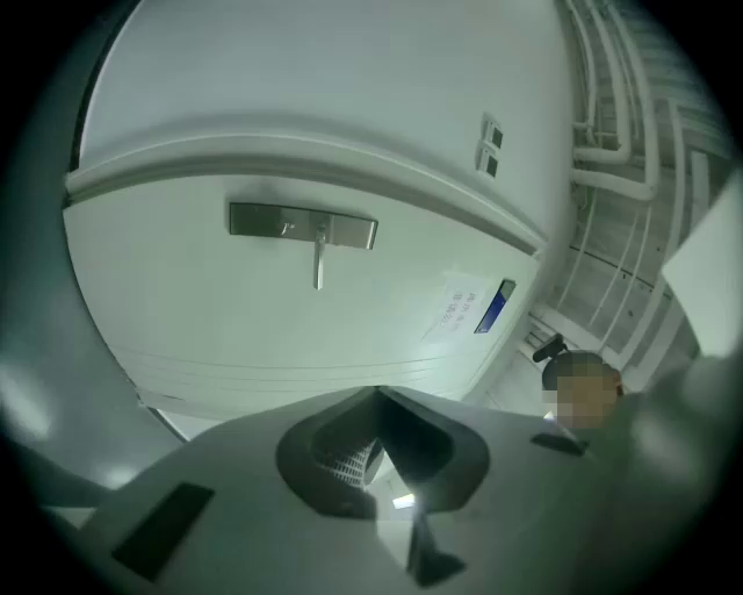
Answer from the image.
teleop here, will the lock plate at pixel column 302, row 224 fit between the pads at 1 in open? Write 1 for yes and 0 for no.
0
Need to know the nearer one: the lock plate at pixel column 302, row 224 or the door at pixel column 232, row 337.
lock plate
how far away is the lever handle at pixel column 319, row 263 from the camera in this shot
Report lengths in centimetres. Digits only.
46.5
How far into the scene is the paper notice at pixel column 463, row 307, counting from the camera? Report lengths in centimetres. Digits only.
71.3
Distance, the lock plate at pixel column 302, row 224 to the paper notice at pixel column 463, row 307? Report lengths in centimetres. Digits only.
69.6
